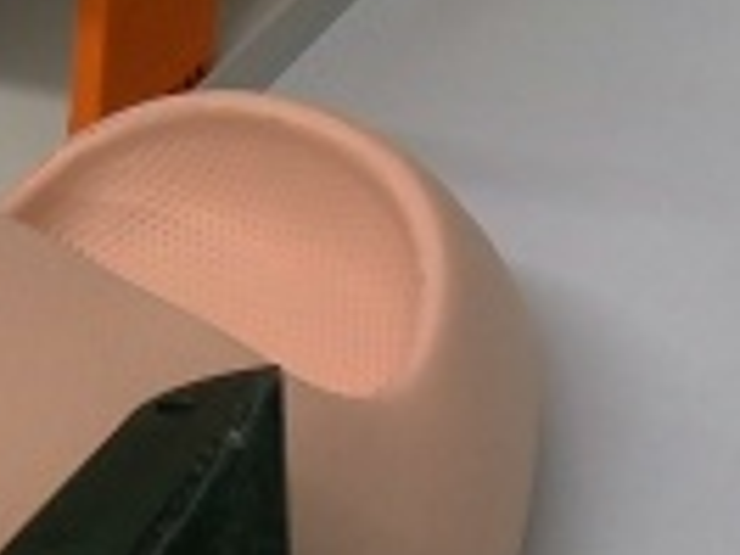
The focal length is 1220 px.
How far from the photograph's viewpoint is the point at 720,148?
0.22 metres

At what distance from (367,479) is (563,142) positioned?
120 mm

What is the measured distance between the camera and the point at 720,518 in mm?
162

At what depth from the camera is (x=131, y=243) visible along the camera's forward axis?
7.83 inches

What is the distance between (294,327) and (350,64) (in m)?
0.11

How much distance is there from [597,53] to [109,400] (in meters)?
0.17

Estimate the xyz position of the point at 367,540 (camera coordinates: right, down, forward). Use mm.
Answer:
(0, 28, 131)

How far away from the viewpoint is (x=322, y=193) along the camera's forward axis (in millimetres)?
182

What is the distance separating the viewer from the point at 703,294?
0.644 ft

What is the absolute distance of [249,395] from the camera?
0.09 metres

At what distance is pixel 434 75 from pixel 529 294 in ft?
0.25

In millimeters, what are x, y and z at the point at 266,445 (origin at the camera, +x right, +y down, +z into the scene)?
(-8, 13, 94)

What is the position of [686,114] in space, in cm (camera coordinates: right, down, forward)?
(6.2, -3.2, 23.5)

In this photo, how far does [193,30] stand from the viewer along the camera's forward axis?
254 millimetres

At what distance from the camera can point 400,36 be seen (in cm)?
28.3

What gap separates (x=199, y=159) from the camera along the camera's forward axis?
0.636ft
